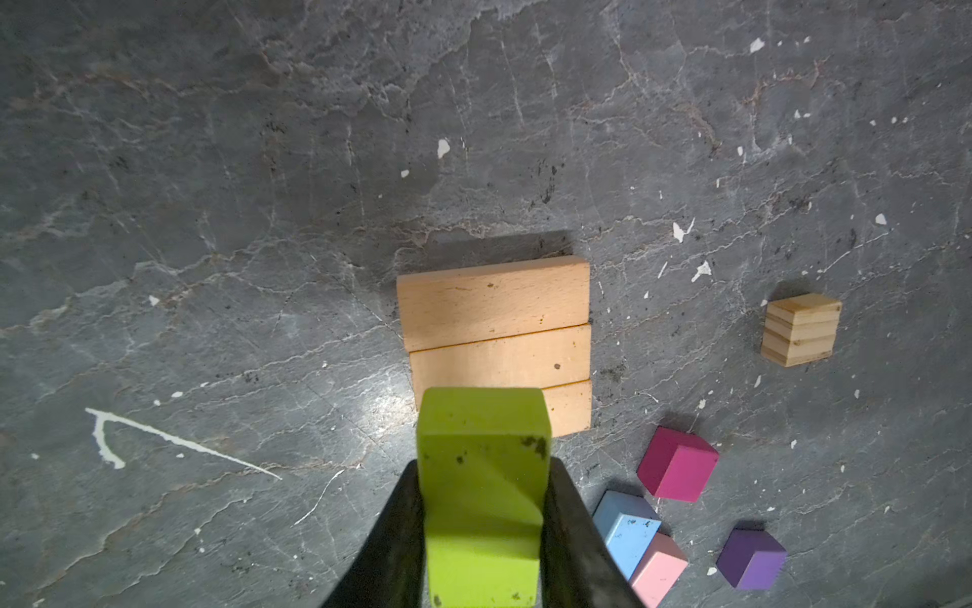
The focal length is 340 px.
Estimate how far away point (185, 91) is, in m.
0.105
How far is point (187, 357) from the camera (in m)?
0.125
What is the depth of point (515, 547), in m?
0.087
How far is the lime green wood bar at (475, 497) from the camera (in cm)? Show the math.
Actual size ≈ 2.8 cm
Edges: (422, 497), (543, 497)
Size in the image = 543 − 422 = 121 px
Distance = focal length × actual size / size in the image = 340 × 2.8 / 121 = 7.9 cm
